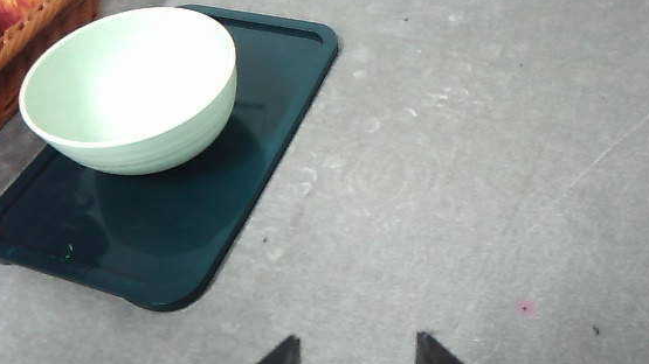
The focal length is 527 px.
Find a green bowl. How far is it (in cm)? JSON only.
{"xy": [134, 86], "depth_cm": 38.4}
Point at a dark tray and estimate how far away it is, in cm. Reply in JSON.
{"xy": [258, 155], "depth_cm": 36.2}
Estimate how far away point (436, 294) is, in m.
0.299
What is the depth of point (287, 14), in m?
0.460
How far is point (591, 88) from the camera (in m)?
0.384
